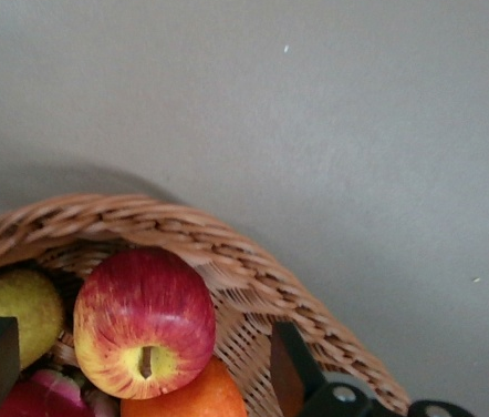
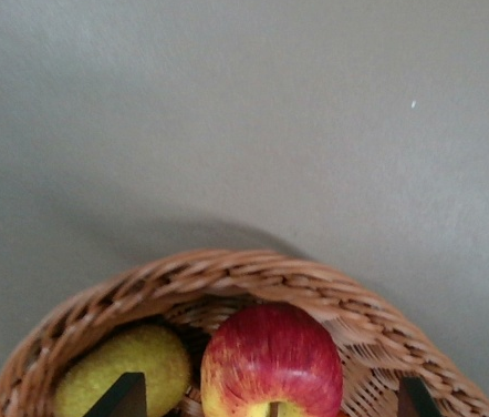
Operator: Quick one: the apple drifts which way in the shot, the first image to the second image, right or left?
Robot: right
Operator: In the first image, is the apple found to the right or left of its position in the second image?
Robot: left
